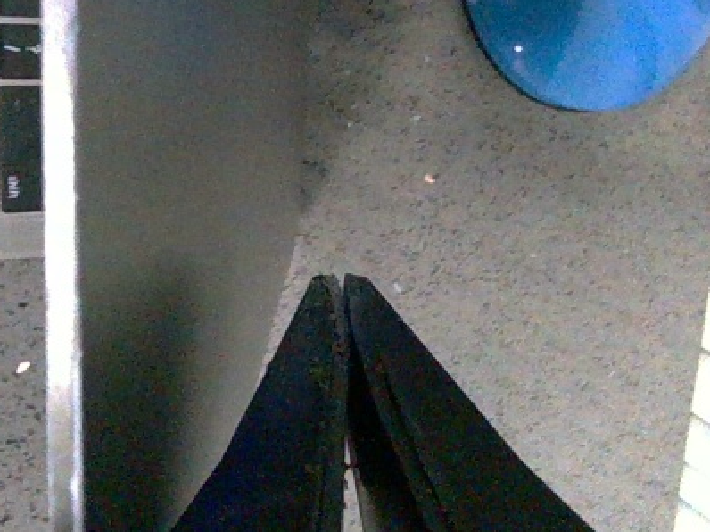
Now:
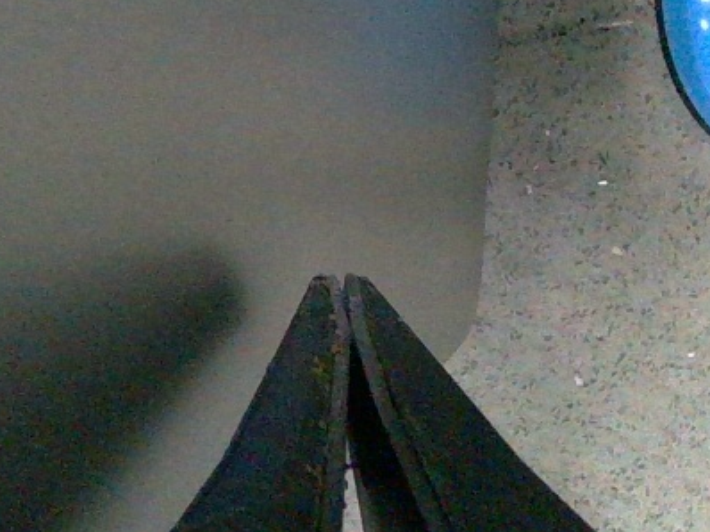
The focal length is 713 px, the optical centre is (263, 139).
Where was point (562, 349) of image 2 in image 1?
[382, 260]
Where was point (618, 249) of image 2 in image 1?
[429, 177]
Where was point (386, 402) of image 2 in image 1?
on the gripper
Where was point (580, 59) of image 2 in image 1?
[391, 17]
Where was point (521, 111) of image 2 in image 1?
[340, 59]
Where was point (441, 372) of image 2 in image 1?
on the gripper
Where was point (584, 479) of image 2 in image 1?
hidden
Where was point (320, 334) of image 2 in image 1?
on the gripper
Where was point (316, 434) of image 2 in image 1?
on the gripper
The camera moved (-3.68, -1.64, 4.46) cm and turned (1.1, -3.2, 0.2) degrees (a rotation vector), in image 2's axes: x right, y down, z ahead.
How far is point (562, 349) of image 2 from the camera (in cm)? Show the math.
In image 1: (382, 260)
Lens distortion: small
Without the rotation = (382, 260) rotated by (-1.1, 3.2, -0.2) degrees = (424, 275)
Parallax in x = 424 − 562 = -138 px
Pixels from centre = 424 − 263 = 161 px
Depth = (focal length × move right − pixels from centre × move ahead) / parallax = (713 × (-3.68) − 161 × 4.46) / (-138) = (-2623.84 − 718.06) / (-138) = -3341.9 / (-138) = 24.2 cm
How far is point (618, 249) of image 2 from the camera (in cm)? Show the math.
In image 1: (429, 177)
Lens distortion: small
Without the rotation = (429, 177) rotated by (-1.1, 3.2, -0.2) degrees = (472, 191)
Parallax in x = 472 − 618 = -146 px
Pixels from centre = 472 − 263 = 209 px
Depth = (focal length × move right − pixels from centre × move ahead) / parallax = (713 × (-3.68) − 209 × 4.46) / (-146) = (-2623.84 − 932.14) / (-146) = -3555.98 / (-146) = 24.4 cm
